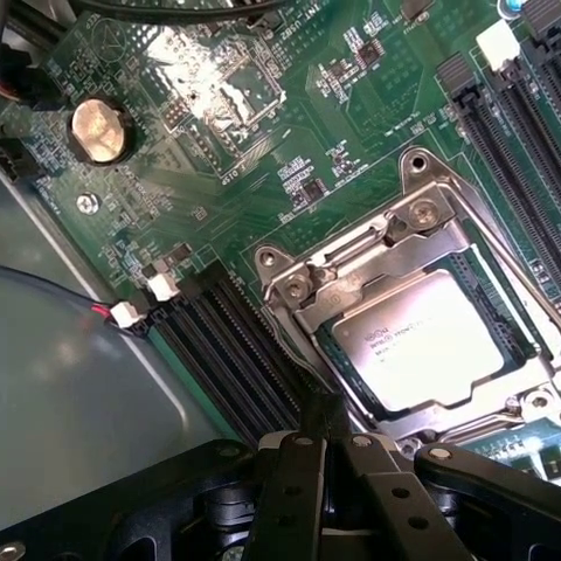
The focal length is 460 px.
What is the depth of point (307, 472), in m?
0.092
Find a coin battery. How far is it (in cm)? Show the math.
Pixel: (101, 130)
Opposite edges: (82, 103), (119, 155)
Size in pixels = √((119 − 82)² + (155 − 103)²) = 64 px
True size ≈ 2.0 cm
Depth = focal length × true size / size in pixels = 460 × 2.0 / 64 = 14.4 cm
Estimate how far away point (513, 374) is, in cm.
14.1
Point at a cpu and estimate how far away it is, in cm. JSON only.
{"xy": [428, 338], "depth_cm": 14.3}
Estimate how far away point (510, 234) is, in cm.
13.1
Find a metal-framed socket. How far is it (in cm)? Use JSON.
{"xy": [299, 281], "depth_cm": 14.9}
